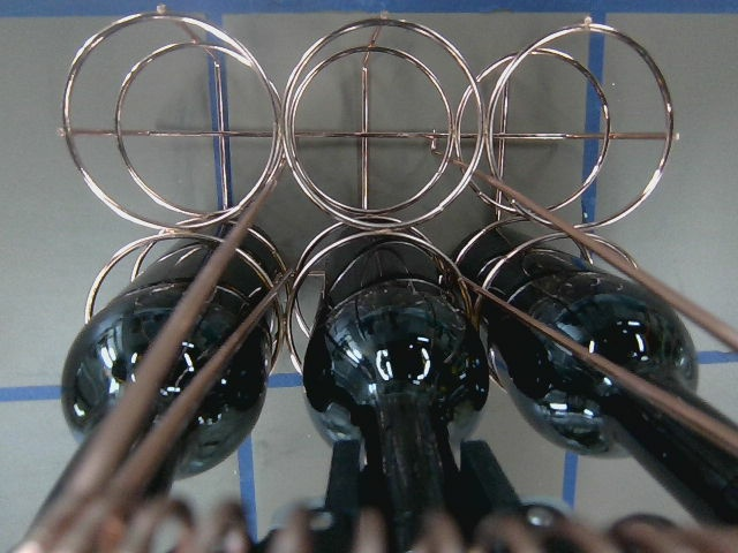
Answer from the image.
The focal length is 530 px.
1. How much farther from the viewer is the spot at x=17, y=168 than the spot at x=236, y=239 (inches)?
1.9
